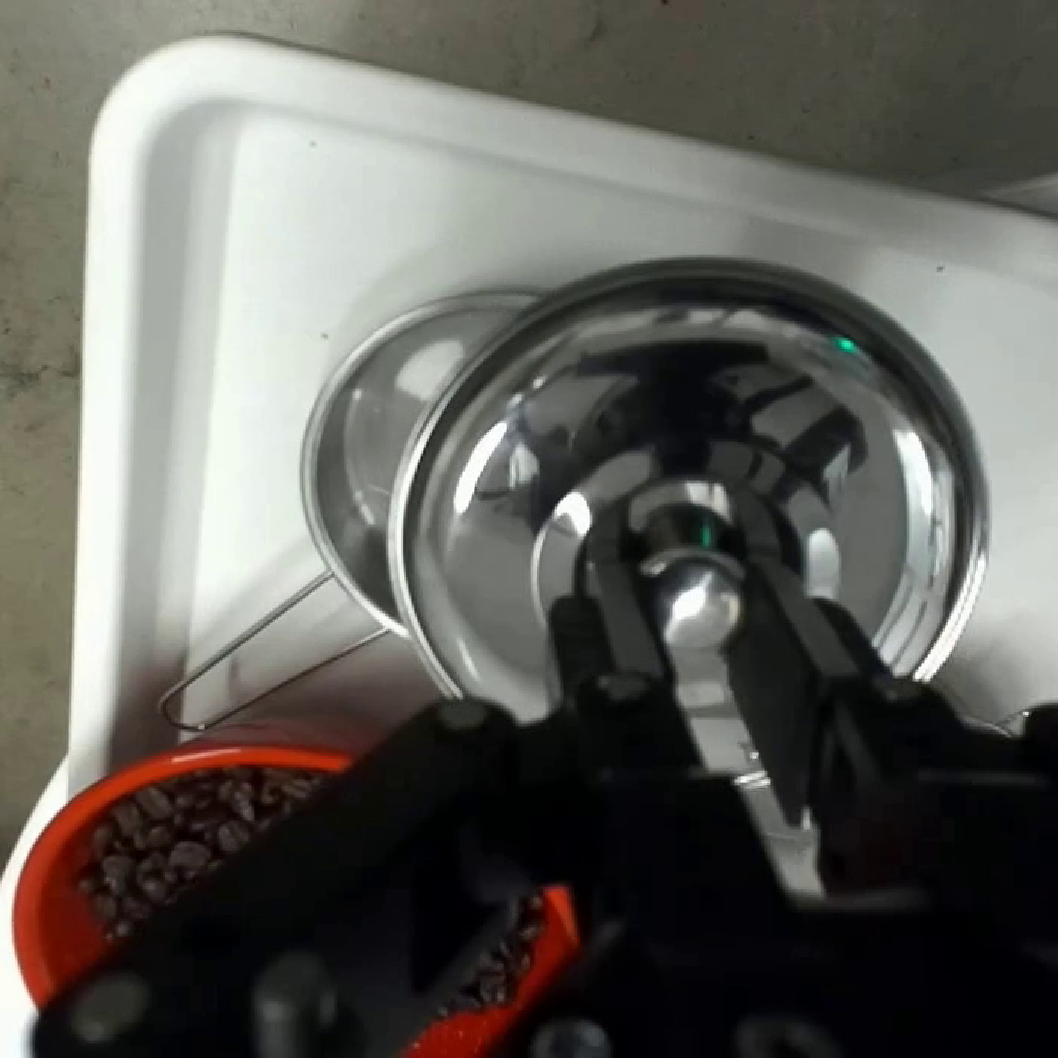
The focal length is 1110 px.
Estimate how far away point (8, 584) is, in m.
1.215
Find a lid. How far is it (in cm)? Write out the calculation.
Position in the image: (701, 373)
Edges: (392, 512), (974, 451)
Size in the image = √((974 − 392)² + (512 − 451)²) = 585 px
Actual size ≈ 9.5 cm
Distance from the camera = focal length × actual size / size in the image = 1110 × 9.5 / 585 = 18.0 cm
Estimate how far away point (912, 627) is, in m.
0.185
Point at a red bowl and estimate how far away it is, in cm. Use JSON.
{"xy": [56, 931], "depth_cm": 31.6}
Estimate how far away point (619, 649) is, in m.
0.144
